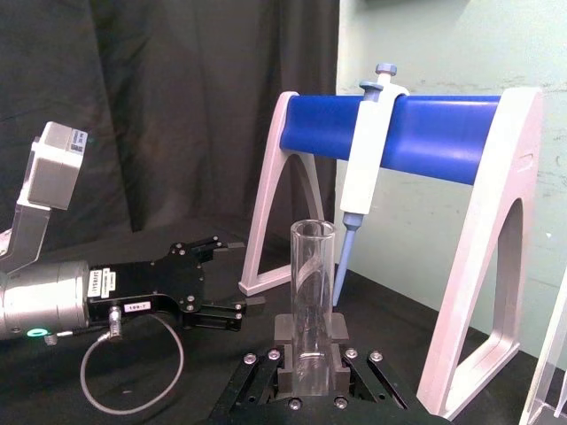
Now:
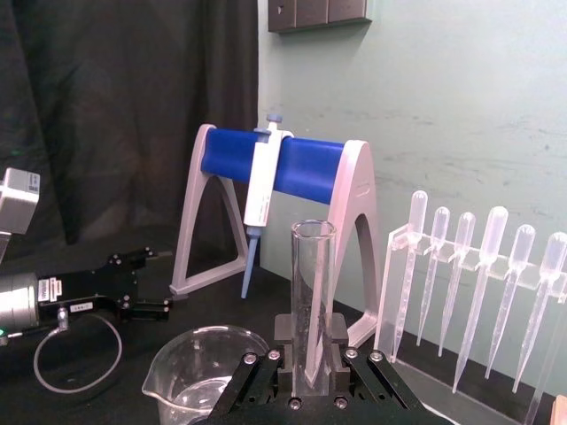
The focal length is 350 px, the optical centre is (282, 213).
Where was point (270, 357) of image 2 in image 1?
on the gripper
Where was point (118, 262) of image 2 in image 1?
[181, 253]
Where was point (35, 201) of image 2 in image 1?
[78, 166]
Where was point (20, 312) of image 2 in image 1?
[66, 309]
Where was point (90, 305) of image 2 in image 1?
[148, 304]
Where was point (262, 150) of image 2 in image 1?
[370, 111]
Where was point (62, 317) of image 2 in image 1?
[114, 318]
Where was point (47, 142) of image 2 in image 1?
[115, 122]
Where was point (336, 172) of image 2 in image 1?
[486, 136]
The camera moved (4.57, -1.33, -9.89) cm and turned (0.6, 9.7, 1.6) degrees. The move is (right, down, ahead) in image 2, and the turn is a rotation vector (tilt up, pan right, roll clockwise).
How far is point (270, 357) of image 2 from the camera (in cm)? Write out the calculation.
Match in image 1: it moves with the camera, so can't triangulate
Depth ≈ 13.7 cm
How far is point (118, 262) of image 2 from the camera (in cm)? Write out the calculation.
Match in image 1: (181, 253)
Lens distortion: small
Without the rotation = (181, 253) rotated by (-0.6, -9.7, -1.6) degrees = (114, 263)
Shift in x = 114 - 118 = -4 px, too small to triangulate
Depth ≈ 42.3 cm
